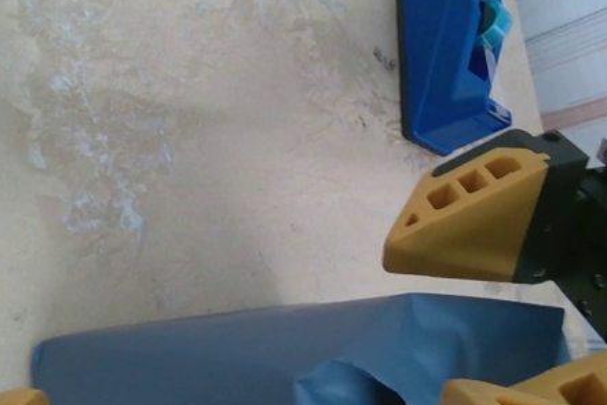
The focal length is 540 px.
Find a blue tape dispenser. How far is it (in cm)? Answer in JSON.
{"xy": [454, 57], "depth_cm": 41.9}
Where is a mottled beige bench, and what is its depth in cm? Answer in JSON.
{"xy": [7, 91], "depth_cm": 23.9}
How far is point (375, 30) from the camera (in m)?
0.45
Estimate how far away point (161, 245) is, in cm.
27.5
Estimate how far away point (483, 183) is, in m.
0.19
